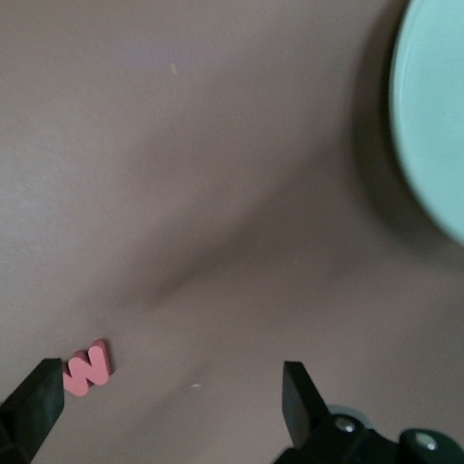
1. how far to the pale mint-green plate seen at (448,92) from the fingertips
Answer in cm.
21.0 cm
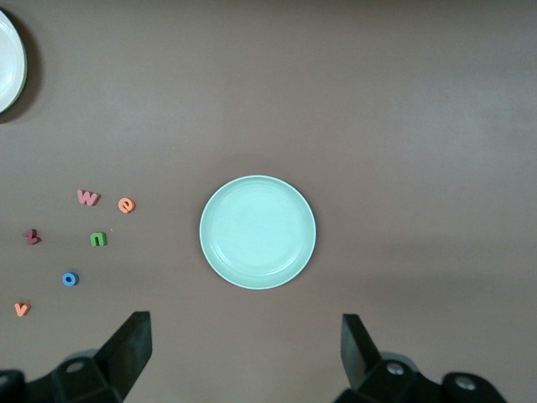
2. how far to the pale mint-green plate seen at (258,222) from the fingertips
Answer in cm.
40.7 cm
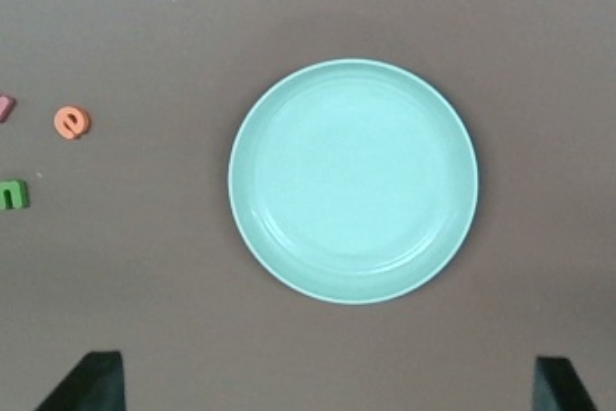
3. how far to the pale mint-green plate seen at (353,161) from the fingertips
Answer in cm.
40.7 cm
